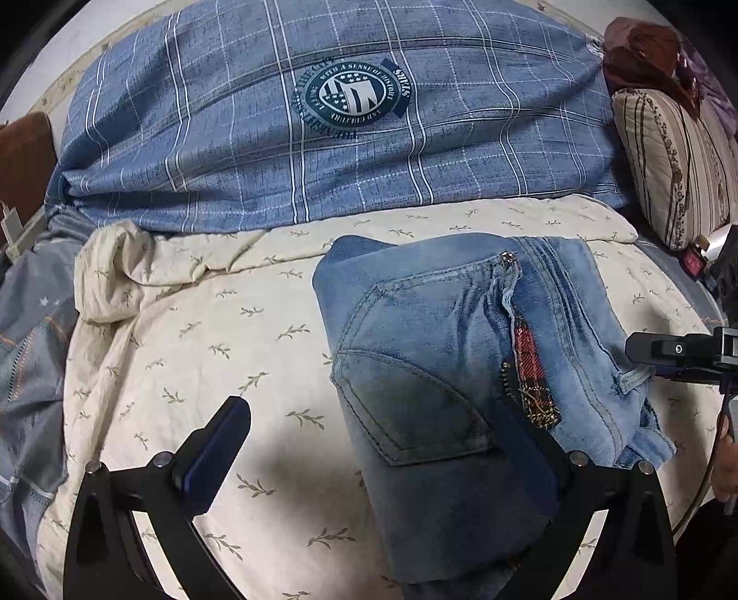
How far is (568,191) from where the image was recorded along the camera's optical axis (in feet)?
1.183

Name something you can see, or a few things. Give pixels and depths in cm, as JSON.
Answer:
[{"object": "folded jeans", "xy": [442, 369], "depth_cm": 13.1}, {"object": "blue plaid duvet", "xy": [322, 138], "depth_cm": 30.5}, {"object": "cream bedspread", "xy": [207, 360], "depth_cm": 20.9}]

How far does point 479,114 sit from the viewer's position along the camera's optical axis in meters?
0.293

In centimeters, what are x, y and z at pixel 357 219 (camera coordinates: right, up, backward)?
(-1.2, 11.6, -32.3)

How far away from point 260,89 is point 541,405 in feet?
1.471

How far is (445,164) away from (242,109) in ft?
0.951

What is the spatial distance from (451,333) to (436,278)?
41mm

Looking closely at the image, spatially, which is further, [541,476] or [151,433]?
[151,433]

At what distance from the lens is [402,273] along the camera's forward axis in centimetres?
17.4

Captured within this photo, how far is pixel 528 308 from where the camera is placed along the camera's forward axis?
0.152 meters

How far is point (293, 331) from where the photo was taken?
0.739 ft

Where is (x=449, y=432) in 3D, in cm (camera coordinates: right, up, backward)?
(3.6, -5.1, -11.5)

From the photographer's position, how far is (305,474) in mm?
147

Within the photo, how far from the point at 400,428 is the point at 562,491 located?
0.079 m

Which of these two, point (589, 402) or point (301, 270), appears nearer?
point (589, 402)

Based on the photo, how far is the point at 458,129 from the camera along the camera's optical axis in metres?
0.302

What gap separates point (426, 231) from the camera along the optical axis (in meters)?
0.298

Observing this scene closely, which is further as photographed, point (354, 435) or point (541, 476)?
point (354, 435)
